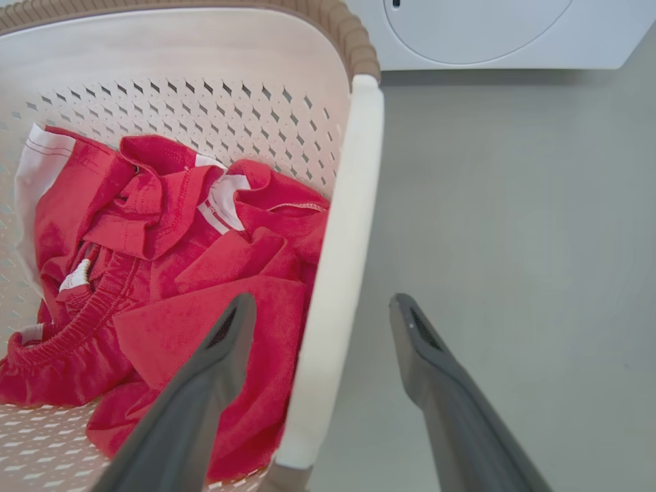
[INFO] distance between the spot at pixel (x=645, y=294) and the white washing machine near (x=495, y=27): 0.181 meters.
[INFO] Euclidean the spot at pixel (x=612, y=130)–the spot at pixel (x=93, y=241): 0.332 meters.
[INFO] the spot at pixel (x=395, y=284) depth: 0.219 meters.
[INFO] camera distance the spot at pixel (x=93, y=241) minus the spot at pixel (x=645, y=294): 0.037 meters.
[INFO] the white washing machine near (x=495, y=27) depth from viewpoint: 0.227 meters.
